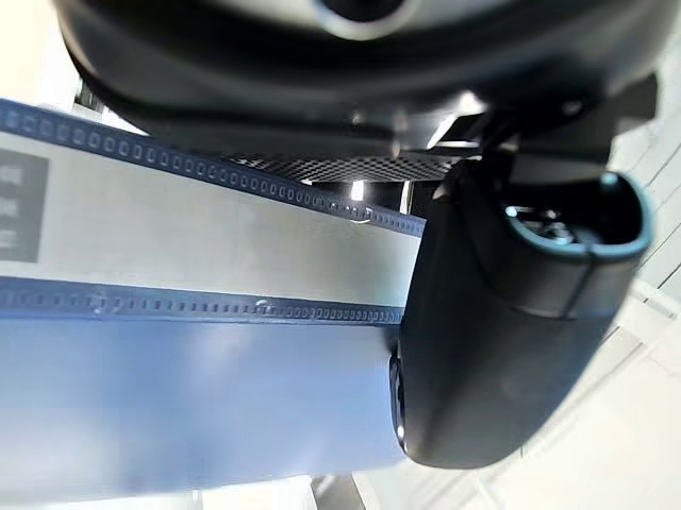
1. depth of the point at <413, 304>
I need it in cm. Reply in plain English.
Approximately 6.7 cm.
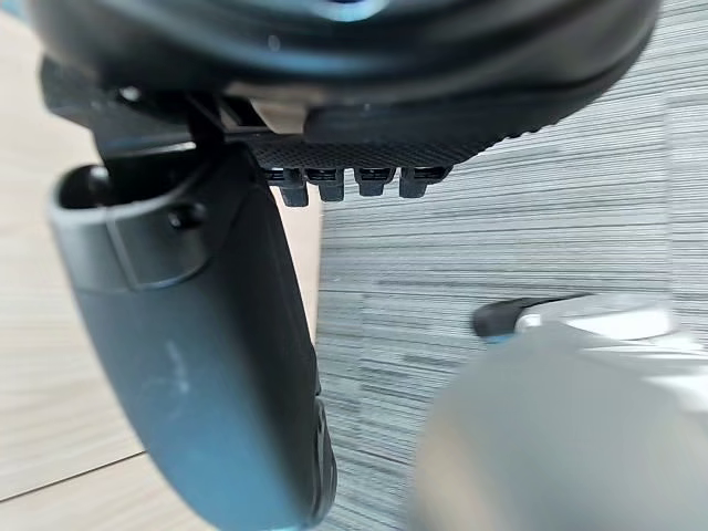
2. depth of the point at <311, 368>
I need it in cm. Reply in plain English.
Approximately 7.3 cm.
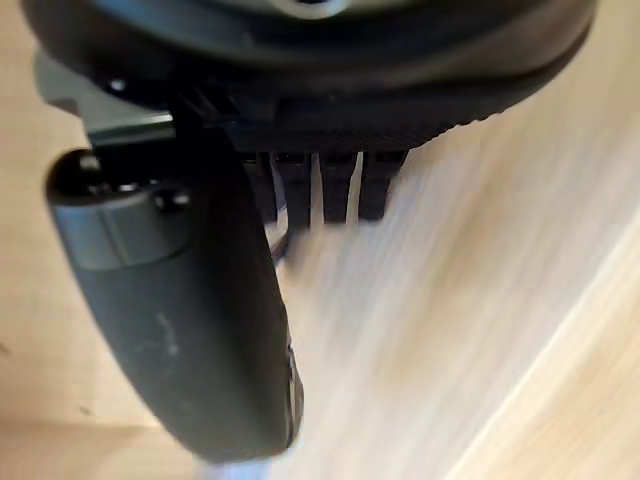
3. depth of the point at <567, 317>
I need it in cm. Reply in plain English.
Approximately 9.9 cm.
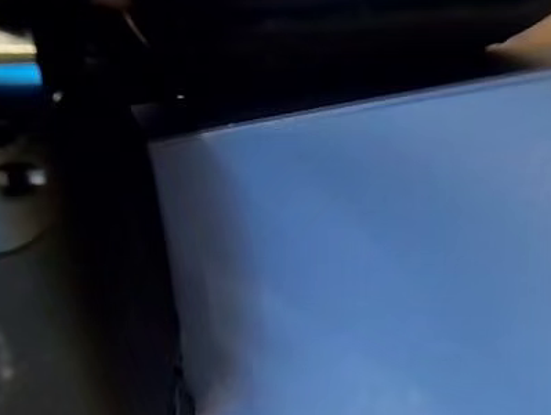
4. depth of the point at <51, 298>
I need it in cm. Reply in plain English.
Approximately 4.7 cm.
